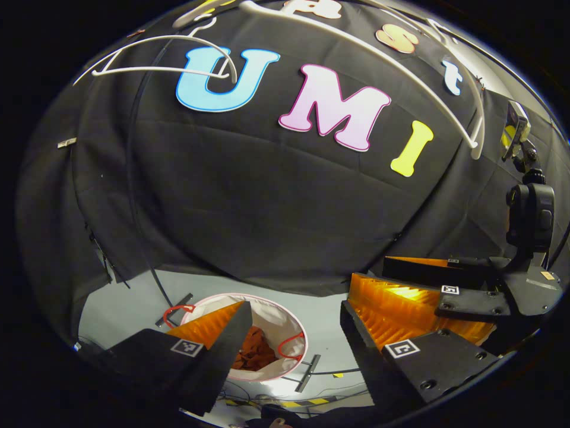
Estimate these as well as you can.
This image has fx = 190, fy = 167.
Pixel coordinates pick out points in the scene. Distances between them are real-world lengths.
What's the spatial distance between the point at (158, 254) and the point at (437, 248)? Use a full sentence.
In the real scene, the point at (158, 254) and the point at (437, 248) are separated by 150.7 centimeters, point to point.
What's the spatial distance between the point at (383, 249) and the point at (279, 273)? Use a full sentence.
In the real scene, the point at (383, 249) and the point at (279, 273) are separated by 57.1 centimeters, point to point.
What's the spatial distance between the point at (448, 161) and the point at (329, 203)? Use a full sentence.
In the real scene, the point at (448, 161) and the point at (329, 203) are separated by 64.8 centimeters, point to point.
